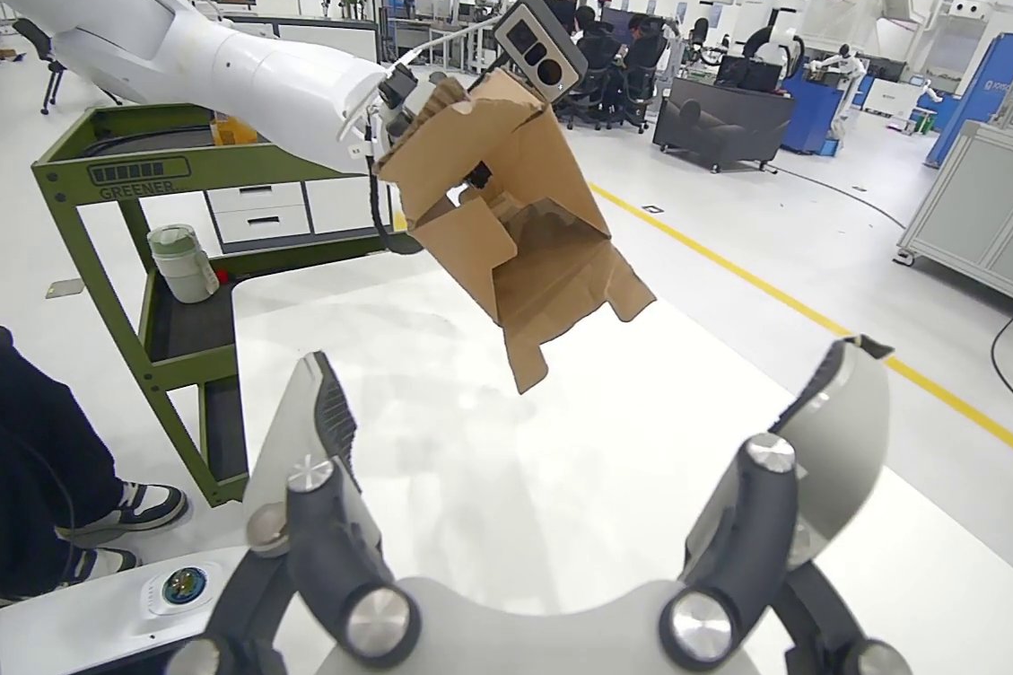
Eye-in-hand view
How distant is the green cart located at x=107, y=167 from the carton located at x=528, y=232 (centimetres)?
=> 59.3 cm
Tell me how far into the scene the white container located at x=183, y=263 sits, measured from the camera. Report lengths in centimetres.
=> 77.1 cm
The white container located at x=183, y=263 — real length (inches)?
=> 5.8 in
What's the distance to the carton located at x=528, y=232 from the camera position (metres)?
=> 0.250 m
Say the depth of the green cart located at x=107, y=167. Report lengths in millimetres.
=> 490 mm
